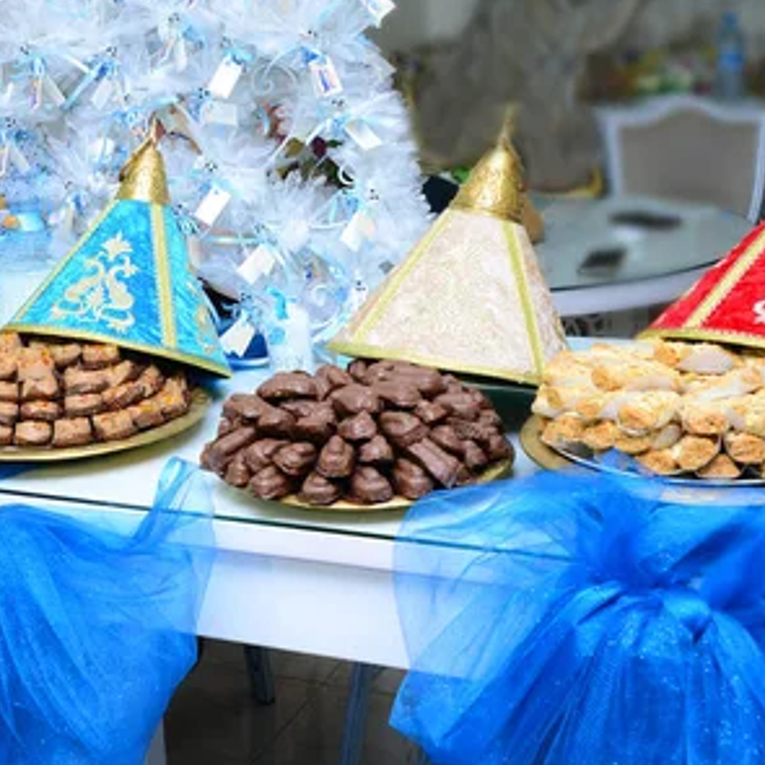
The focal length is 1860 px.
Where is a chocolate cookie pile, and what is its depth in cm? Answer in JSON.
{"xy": [356, 434], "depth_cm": 184.8}
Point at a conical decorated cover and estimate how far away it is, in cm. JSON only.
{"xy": [468, 289], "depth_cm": 202.1}
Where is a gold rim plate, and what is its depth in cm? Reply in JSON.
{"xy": [68, 452], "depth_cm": 197.9}
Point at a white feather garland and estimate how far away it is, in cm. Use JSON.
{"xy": [180, 66], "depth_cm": 229.4}
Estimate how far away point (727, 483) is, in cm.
176.5
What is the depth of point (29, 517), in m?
1.904
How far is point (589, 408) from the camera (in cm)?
181.4
